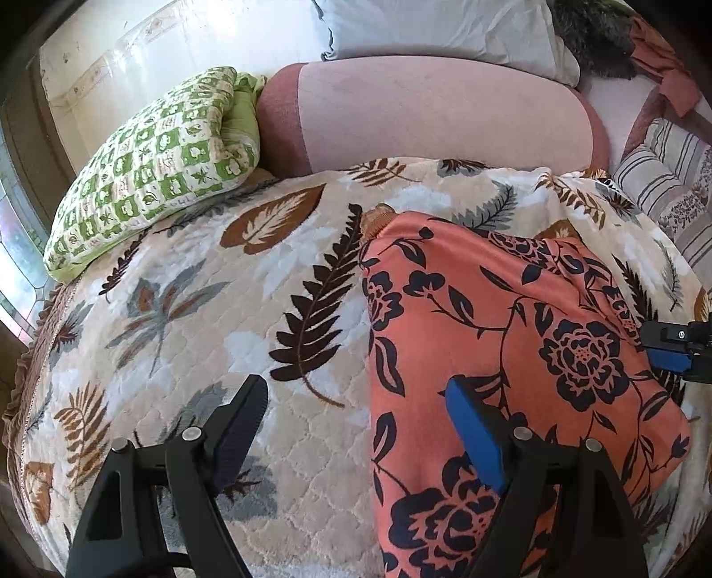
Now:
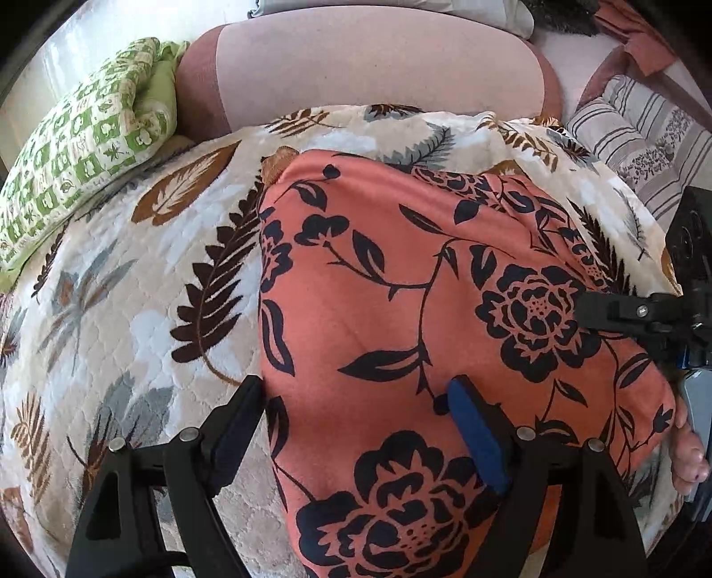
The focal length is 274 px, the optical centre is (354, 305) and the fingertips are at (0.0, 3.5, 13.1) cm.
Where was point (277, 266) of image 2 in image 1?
[389, 311]
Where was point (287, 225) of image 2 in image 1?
[395, 277]
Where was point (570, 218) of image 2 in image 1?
[612, 276]
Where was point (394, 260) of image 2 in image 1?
[480, 309]
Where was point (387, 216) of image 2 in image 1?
[472, 275]
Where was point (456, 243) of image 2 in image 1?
[524, 300]
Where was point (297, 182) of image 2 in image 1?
[399, 239]
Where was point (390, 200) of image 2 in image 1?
[473, 262]
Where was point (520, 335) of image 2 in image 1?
[569, 375]
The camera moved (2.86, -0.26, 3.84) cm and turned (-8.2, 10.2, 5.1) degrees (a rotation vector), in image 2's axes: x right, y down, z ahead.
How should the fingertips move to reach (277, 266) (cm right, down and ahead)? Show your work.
Match in image 1: (389, 311)
Lens distortion: small
With the camera's turn undone = (389, 311) rotated by (8.2, -10.2, -5.1) degrees = (339, 271)
Parallax in x = 339 − 277 = 62 px
Pixels from centre = 339 − 354 = -15 px
Depth = (focal length × move right − pixels from centre × move ahead) ÷ parallax = (274 × 2.86 − (-15) × 3.84) ÷ 62 = (783.64 − (-57.6)) ÷ 62 = 841.24 ÷ 62 = 13.6 cm
Right of the camera ≈ -4.0 cm
Down from the camera ≈ -2.0 cm
From the fingertips = (right, down, depth) − fingertips = (-4.0, -2.0, 13.6) − (0.0, 3.5, 13.1) = (-4.0, -5.5, 0.5) cm
Between the fingers? no
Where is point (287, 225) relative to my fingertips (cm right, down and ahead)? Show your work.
Match in image 1: (395, 277)
Lens distortion: too large to triangulate
Depth by eye ≈ 13.9 cm
Right of the camera ≈ -3.6 cm
Down from the camera ≈ -4.3 cm
From the fingertips = (right, down, depth) − fingertips = (-3.6, -4.3, 13.9) − (0.0, 3.5, 13.1) = (-3.6, -7.8, 0.8) cm
Between the fingers? no
